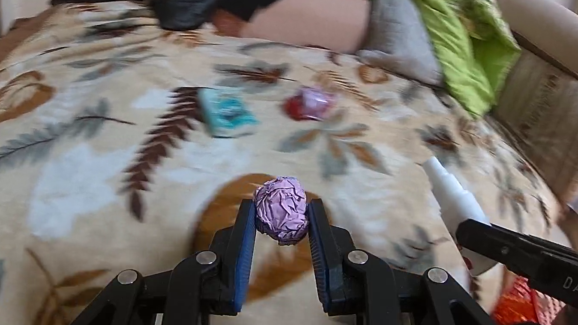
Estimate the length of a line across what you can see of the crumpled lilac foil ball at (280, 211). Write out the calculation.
Real size ~ 2.2 cm
Edges: (255, 211), (306, 211)
Size in the image = 306 - 255 = 51 px
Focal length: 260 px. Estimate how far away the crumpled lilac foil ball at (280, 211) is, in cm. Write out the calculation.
Depth = focal length * real size / size in the image = 260 * 2.2 / 51 = 11.2 cm
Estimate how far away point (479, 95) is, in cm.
66.9
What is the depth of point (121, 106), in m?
0.27
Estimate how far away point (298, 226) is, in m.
0.10
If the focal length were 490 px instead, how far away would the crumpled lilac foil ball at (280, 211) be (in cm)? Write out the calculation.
Depth = focal length * real size / size in the image = 490 * 2.2 / 51 = 21.1 cm
